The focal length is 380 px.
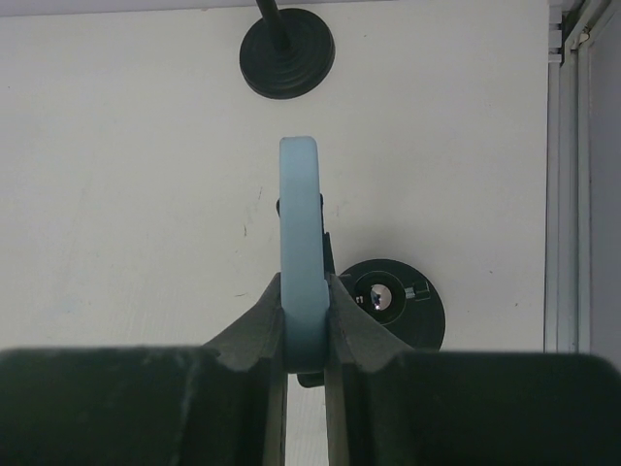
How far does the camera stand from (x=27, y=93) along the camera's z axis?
0.512 meters

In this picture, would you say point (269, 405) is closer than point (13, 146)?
Yes

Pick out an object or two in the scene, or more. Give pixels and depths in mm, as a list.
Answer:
- metal rail [572, 146]: 374 mm
- light-blue case [302, 242]: 105 mm

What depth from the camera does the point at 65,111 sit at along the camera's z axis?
19.34 inches

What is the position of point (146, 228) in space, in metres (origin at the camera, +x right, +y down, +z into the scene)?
(-0.188, -0.011, 0.427)

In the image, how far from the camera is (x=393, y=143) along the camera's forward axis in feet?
1.278

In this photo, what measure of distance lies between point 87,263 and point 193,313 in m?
0.149

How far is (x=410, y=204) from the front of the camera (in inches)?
14.63

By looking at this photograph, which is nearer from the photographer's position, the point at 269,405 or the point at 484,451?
the point at 484,451

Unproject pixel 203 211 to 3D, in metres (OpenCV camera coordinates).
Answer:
(-0.119, -0.030, 0.417)

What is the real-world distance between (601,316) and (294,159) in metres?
0.340

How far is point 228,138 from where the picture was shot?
1.414 feet

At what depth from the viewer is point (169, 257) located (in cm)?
41.3

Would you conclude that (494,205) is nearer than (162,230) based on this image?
Yes

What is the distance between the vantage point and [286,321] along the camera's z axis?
10.3cm

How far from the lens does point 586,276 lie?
0.336m

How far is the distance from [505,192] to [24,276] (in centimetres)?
54.0

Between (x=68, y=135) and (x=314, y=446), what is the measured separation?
47.0 centimetres
